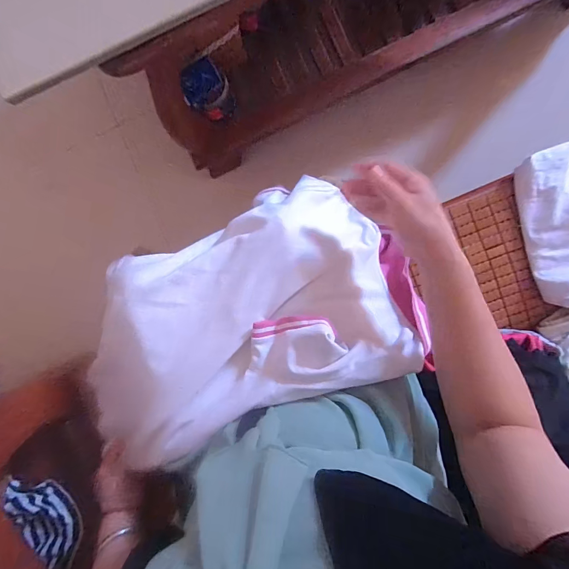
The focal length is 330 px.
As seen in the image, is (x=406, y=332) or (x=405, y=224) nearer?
(x=405, y=224)

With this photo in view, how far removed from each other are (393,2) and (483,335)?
71.8 centimetres

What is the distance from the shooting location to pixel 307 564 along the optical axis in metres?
0.175

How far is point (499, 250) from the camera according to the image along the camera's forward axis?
511 mm

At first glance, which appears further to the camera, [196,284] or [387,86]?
[387,86]

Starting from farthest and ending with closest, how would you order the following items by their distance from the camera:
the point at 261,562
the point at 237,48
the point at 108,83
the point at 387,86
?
the point at 108,83
the point at 387,86
the point at 237,48
the point at 261,562

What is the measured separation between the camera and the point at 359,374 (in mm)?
377

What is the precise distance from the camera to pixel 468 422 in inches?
12.60

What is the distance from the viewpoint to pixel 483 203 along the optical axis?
1.678ft

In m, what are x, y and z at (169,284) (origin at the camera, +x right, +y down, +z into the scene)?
(-0.155, 0.000, 0.444)

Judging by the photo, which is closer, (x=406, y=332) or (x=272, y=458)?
(x=272, y=458)

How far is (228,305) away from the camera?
432 millimetres

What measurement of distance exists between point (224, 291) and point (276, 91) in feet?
1.834

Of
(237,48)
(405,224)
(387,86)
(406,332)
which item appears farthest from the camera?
(387,86)

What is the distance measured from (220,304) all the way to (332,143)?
0.600m

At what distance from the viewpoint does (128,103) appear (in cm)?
101.1

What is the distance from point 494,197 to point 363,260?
24.1 centimetres

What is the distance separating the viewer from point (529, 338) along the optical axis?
46.9 cm

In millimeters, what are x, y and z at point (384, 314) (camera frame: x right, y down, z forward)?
(134, 40, 442)

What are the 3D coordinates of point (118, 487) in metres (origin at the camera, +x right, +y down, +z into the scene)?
(-0.255, 0.311, 0.504)

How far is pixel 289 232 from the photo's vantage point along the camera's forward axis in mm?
418

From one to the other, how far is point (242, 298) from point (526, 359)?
0.401 meters

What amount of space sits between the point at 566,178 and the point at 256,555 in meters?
0.622
